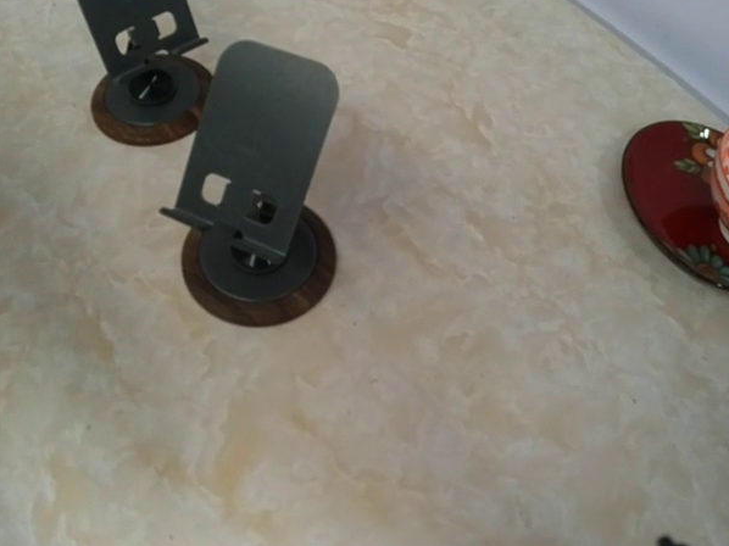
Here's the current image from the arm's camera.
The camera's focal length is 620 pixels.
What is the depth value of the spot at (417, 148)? around 44.1 cm
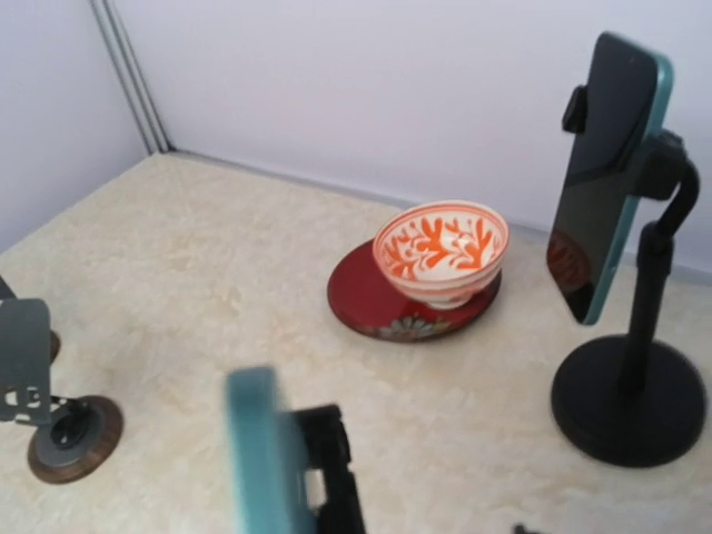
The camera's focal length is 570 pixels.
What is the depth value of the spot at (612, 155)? around 25.1 cm
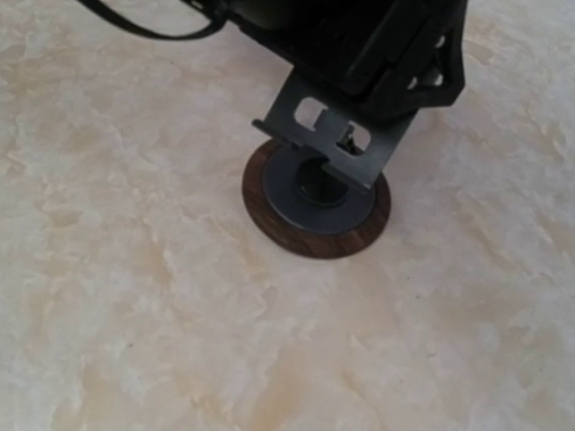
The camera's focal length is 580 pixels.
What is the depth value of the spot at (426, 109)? around 43.5 cm
